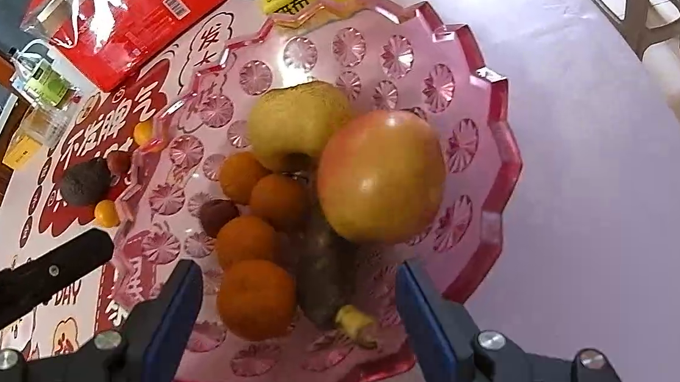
Using top-left origin pixel coordinates, which of the red apple or the small orange located at (x=258, y=295) has the maximum vertical coordinate?
Options: the small orange | the red apple

the small orange

If you scatter-plot the objects' pixel coordinates on matplotlib's default y-up axes without inverting them, which of the small orange located at (x=258, y=295) or the red apple is plotted higher?
Options: the small orange | the red apple

the small orange

If this shot were displayed mirrored, like a selfie preview, is the red apple on the right or left of the small orange located at (x=258, y=295)?
Options: right | left

left

